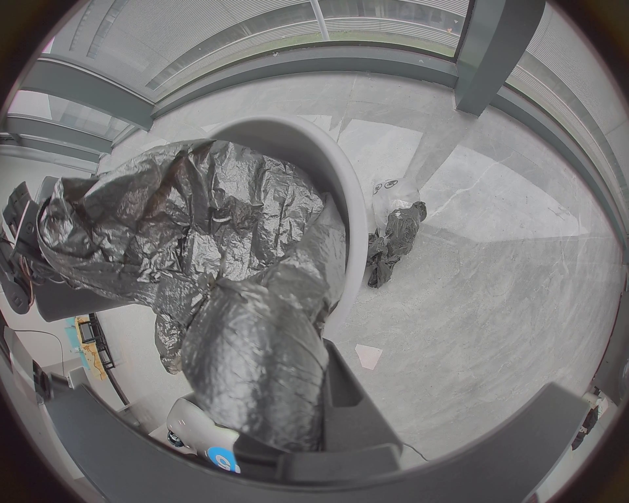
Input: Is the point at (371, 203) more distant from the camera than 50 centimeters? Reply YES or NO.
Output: NO
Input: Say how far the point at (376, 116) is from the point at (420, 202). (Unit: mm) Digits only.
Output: 249
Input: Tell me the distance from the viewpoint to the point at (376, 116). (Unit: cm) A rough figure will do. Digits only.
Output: 32
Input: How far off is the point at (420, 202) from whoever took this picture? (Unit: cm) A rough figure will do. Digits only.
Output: 24
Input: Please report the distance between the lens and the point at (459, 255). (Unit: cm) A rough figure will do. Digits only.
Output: 28
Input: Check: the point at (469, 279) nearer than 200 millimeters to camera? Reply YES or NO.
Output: NO
